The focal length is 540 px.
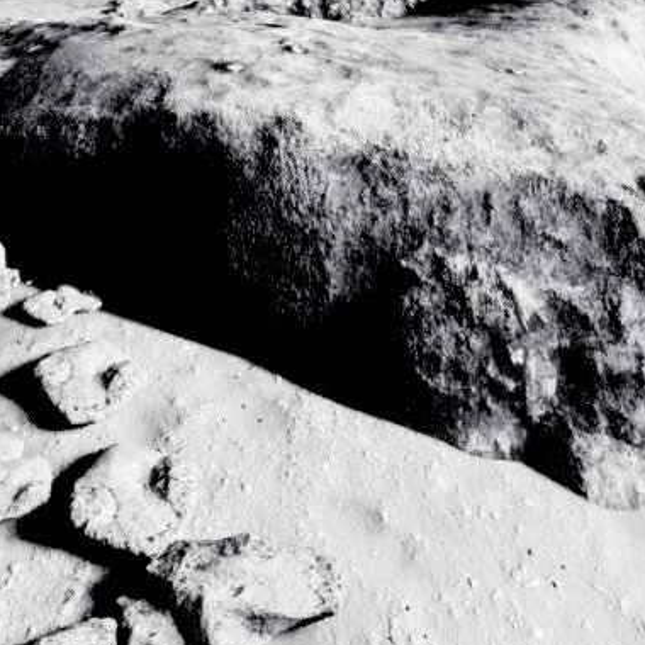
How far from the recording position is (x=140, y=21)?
359 inches

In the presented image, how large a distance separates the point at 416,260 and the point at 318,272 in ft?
3.76

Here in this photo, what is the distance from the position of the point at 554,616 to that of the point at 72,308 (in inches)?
217

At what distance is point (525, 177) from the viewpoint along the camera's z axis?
6359mm

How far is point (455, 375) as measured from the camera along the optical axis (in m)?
6.03

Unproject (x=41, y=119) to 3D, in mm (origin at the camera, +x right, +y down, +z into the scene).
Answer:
(-3525, -2570, 6683)

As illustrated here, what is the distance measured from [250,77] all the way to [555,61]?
7.53 m

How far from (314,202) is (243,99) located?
1.64m

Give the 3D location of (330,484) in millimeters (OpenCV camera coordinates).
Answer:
(86, 1448, 5337)

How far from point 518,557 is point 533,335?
224 cm

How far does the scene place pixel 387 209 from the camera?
20.4 feet

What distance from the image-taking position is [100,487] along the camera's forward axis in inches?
180

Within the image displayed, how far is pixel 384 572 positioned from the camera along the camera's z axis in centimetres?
479

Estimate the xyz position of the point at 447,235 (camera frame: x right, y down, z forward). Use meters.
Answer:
(1.47, -1.04, 6.22)

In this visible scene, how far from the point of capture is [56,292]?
639 centimetres

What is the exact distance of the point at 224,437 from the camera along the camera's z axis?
549 centimetres

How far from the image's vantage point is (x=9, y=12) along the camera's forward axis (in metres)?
17.5

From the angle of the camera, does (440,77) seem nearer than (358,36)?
Yes

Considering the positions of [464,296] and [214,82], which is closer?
[464,296]

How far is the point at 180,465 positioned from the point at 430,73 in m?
6.67

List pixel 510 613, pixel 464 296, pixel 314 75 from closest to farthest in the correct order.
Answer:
pixel 510 613
pixel 464 296
pixel 314 75

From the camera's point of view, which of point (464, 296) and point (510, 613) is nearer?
point (510, 613)

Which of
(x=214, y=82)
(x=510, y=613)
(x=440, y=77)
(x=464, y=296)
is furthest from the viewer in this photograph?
(x=440, y=77)
